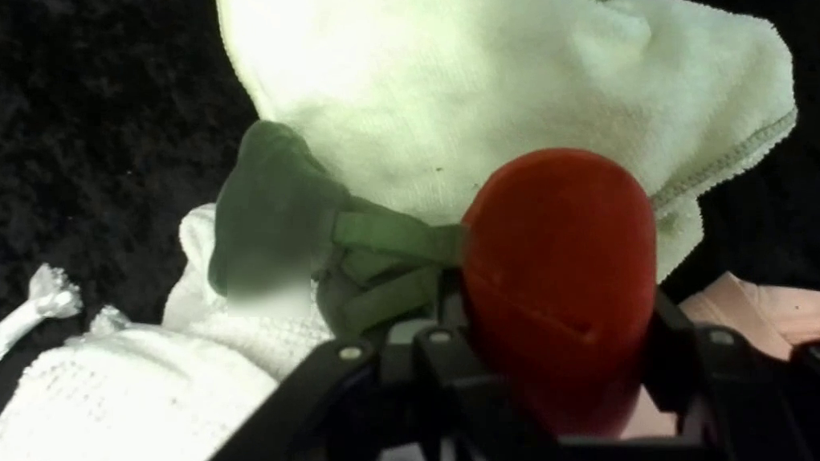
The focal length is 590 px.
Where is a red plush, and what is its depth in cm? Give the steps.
Location: (560, 249)
Edges: (465, 290), (653, 293)
Size in pixels = √((653 − 465)² + (293 − 290)²) = 188 px
Real size ≈ 4.7 cm
Distance = focal length × real size ÷ size in pixels = 590 × 4.7 ÷ 188 = 14.8 cm
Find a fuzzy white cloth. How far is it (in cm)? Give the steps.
Location: (439, 64)
Edges: (219, 16), (768, 150)
Size in pixels = √((768 − 219)² + (150 − 16)²) = 565 px
Real size ≈ 22.2 cm
Distance = focal length × real size ÷ size in pixels = 590 × 22.2 ÷ 565 = 23.2 cm
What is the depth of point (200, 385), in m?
0.20
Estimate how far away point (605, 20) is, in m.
0.20
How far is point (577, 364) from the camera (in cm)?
14.2
